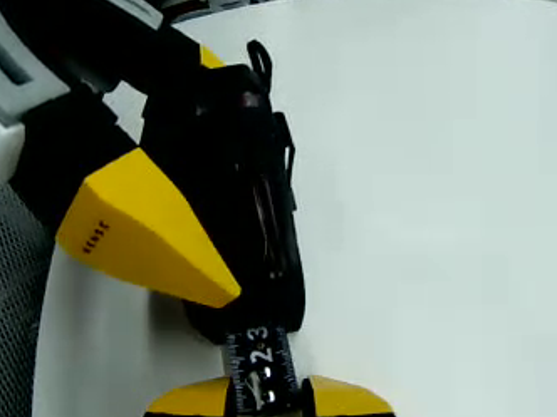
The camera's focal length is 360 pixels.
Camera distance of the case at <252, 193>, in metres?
0.101 metres

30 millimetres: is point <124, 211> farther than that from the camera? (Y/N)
Y

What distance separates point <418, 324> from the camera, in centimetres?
13.4 centimetres

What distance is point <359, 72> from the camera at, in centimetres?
26.1 centimetres

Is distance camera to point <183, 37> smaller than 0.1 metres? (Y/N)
N

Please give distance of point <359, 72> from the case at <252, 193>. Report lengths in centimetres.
20.4 centimetres

